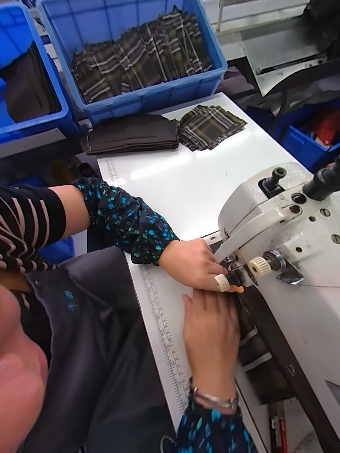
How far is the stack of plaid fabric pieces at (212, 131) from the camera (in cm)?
51.8
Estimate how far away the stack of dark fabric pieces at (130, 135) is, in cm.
50.3
